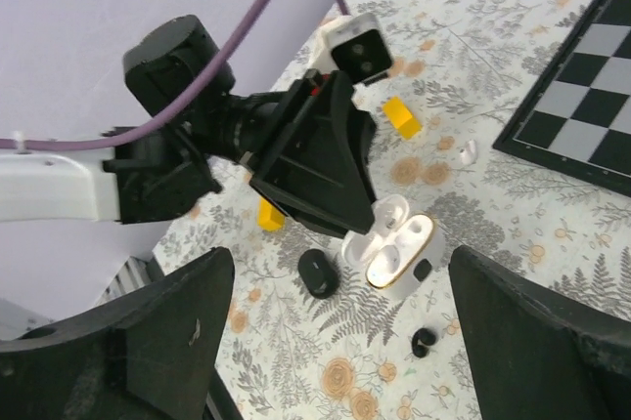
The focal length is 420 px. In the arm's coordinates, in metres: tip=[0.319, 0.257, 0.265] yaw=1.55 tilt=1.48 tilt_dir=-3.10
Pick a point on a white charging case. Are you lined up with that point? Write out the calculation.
White charging case: pixel (395, 254)
Where the gripper would land if it went straight down: (534, 378)
Offset right in the image: about -0.025 m
Offset up in the image: about 0.045 m
Image right, in the arm's axes = (cos(yaw), sin(yaw)) = (cos(1.55), sin(1.55)) = (0.021, 1.000)
Image up, in the arm's axes = (-sin(yaw), cos(yaw)) = (-1.000, 0.021)
Move = offset right * image right + offset up * image up = -0.025 * (0.021, 1.000) + 0.045 * (-1.000, 0.021) = (-0.046, -0.024) m
New position = tip + move = (0.319, 0.257) + (-0.046, -0.024) = (0.273, 0.233) m
Distance to move = sqrt((-0.046)^2 + (-0.024)^2) = 0.052 m
Lined up (within 0.02 m)? 0.052 >= 0.02, so no
